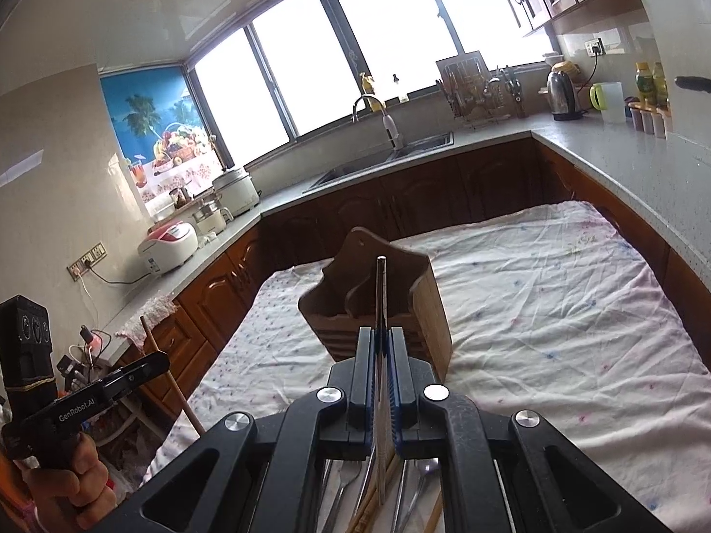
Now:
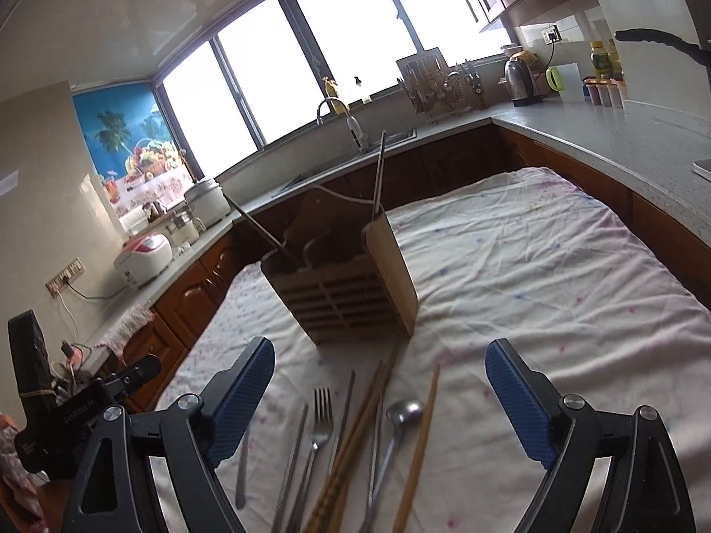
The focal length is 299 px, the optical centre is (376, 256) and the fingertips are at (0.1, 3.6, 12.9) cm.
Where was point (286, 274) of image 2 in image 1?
[325, 316]
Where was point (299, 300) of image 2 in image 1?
[335, 340]
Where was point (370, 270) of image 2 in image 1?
[412, 328]
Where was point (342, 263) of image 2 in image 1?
[384, 317]
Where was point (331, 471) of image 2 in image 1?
[358, 510]
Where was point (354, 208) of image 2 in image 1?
[398, 256]
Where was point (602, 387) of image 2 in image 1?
[610, 460]
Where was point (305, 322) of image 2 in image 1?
[338, 358]
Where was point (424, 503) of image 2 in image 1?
out of view
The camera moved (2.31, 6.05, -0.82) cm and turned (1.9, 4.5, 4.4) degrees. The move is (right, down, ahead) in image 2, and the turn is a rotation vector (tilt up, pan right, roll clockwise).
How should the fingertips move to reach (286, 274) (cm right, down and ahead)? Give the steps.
In image 1: (325, 316)
Lens distortion: small
Corrected for the turn = (325, 316) rotated by (-1.9, -4.5, -4.4) degrees = (305, 332)
Disparity in y = 332 - 274 = 58 px
Pixels from centre = 332 - 256 = 76 px
Depth = (focal length · move down - pixels from centre · move ahead) / disparity = (299 · 6.05 - 76 · (-0.82)) / 58 = (1808.95 - (-62.32)) / 58 = 1871.27 / 58 = 32.3 cm
Right of the camera ≈ -10.0 cm
Down from the camera ≈ 1.9 cm
Offset = (right, down, depth) - fingertips = (-10.0, 1.9, 32.3) - (0.1, 3.6, 12.9) = (-10.1, -1.7, 19.4) cm
Between the fingers? no
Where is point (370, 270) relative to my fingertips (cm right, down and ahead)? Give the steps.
In image 1: (412, 328)
Lens distortion: small
Corrected for the turn = (412, 328) rotated by (-1.9, -4.5, -4.4) degrees = (394, 336)
Disparity in y = 336 - 270 = 66 px
Pixels from centre = 336 - 256 = 80 px
Depth = (focal length · move down - pixels from centre · move ahead) / disparity = (299 · 6.05 - 80 · (-0.82)) / 66 = (1808.95 - (-65.6)) / 66 = 1874.55 / 66 = 28.4 cm
Right of the camera = (x - centre x) · depth / focal length = (370 - 376) · 28.4 / 299 = -0.6 cm
Down from the camera = (y - centre y) · depth / focal length = (270 - 256) · 28.4 / 299 = 1.3 cm
Offset = (right, down, depth) - fingertips = (-0.6, 1.3, 28.4) - (0.1, 3.6, 12.9) = (-0.7, -2.3, 15.5) cm
Between the fingers? no
